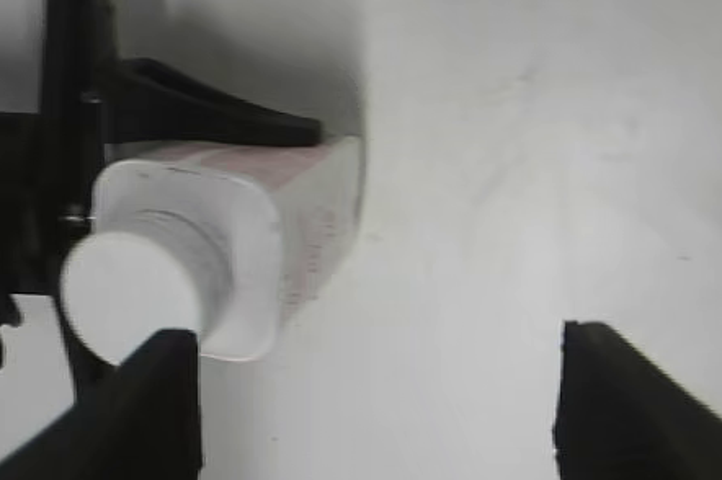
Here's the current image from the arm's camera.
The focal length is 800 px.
**Question:** The distance from the gripper fingertips to the bottle at (214, 239) is what, in mm?
**Answer:** 112 mm

